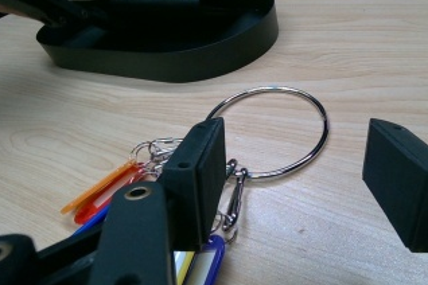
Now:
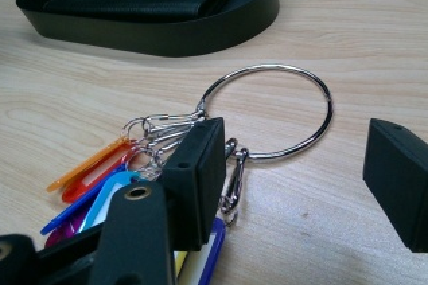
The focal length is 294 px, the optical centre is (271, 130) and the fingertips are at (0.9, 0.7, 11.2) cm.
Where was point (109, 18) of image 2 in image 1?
[120, 48]
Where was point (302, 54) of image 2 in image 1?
[299, 75]
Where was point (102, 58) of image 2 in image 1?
[114, 86]
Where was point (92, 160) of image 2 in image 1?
[102, 183]
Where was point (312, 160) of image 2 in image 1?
[309, 178]
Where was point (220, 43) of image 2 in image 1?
[222, 67]
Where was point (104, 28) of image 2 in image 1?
[115, 59]
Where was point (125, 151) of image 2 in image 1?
[133, 173]
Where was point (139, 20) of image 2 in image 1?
[148, 49]
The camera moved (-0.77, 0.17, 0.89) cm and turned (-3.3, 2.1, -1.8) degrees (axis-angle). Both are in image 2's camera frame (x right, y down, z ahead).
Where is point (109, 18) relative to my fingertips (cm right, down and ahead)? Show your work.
Match in image 1: (120, 48)
Lens distortion: small
With the camera's turn undone = (120, 48) rotated by (3.3, -2.1, 1.8) degrees = (106, 22)
Shift in y = 22 − 18 = 4 px, too small to triangulate
Estimated depth ≈ 28.6 cm
Right of the camera ≈ -15.9 cm
Down from the camera ≈ -11.0 cm
Offset = (right, down, depth) − fingertips = (-15.9, -11.0, 28.6) − (0.9, 0.7, 11.2) = (-16.8, -11.7, 17.4) cm
Between the fingers? no
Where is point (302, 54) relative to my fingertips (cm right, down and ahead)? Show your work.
Match in image 1: (299, 75)
Lens distortion: small, but the shift is too small to rely on once the turn is undone
Estimated depth ≈ 22.8 cm
Right of the camera = (x − centre x) × depth / focal length = (302 − 271) × 22.8 / 294 = 2.4 cm
Down from the camera = (y − centre y) × depth / focal length = (54 − 130) × 22.8 / 294 = -5.9 cm
Offset = (right, down, depth) − fingertips = (2.4, -5.9, 22.8) − (0.9, 0.7, 11.2) = (1.5, -6.6, 11.6) cm
Between the fingers? no
